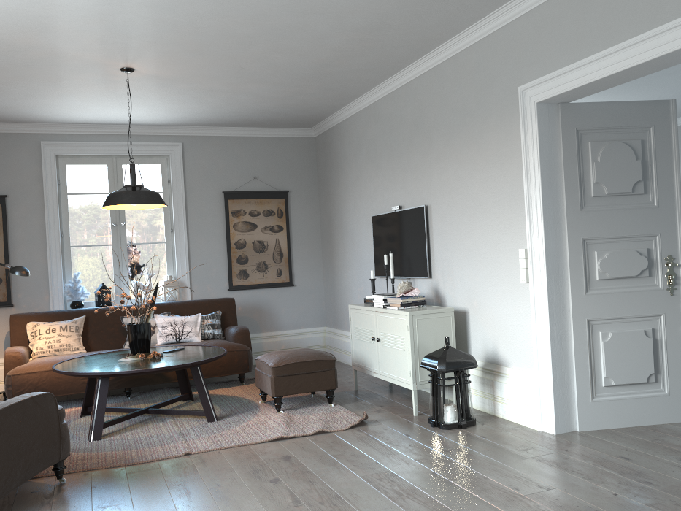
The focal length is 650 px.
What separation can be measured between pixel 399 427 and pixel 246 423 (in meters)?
1.12

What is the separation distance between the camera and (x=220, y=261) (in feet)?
24.2

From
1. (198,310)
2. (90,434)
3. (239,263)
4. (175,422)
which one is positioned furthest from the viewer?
(239,263)

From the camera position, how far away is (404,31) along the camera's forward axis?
4567 mm

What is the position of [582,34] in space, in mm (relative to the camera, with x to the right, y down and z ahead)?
(1362, -1245, 3663)

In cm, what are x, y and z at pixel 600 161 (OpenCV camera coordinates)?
(163, -59, 408)

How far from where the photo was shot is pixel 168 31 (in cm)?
428

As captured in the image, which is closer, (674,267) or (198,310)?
(674,267)

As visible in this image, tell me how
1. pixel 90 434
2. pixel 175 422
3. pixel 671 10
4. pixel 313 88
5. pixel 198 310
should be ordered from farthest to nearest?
1. pixel 198 310
2. pixel 313 88
3. pixel 175 422
4. pixel 90 434
5. pixel 671 10

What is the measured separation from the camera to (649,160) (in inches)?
163

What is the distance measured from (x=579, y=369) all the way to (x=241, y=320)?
4292mm

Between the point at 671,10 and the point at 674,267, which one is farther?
the point at 674,267

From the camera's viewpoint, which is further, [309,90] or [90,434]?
[309,90]

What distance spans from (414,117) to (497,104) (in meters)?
1.19

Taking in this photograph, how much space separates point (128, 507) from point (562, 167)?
10.4 ft

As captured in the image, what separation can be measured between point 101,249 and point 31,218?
0.75m

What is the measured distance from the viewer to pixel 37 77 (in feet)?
16.7

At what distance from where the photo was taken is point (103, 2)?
3.77m

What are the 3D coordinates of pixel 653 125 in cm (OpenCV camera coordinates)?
(200, -83, 414)

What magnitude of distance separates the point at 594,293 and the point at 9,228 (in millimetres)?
5601

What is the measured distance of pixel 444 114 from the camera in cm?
507

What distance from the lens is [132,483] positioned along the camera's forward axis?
355cm

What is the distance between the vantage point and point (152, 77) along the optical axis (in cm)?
528
